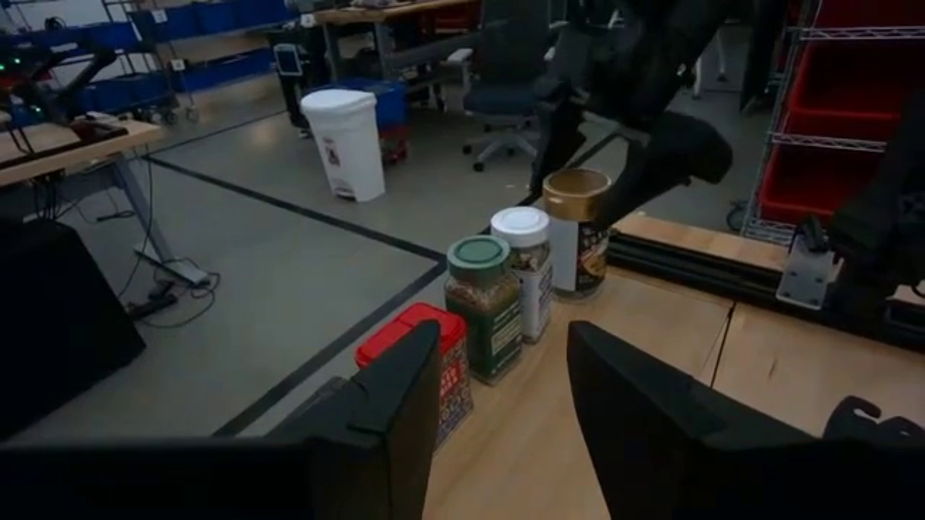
What's the minimum gripper opening that fits around the lid @ (518, 223) in cm?
Answer:
4.0 cm
How far from the green jar @ (483, 283) is the lid @ (518, 223) in cm?
Answer:
6.4 cm
Guess how far the wide tan-lidded jar @ (575, 187) is from the lens. Answer in cm.
Answer:
39.4 cm
What's the camera depth reading for the lid @ (518, 223) in cm?
Answer:
35.0 cm
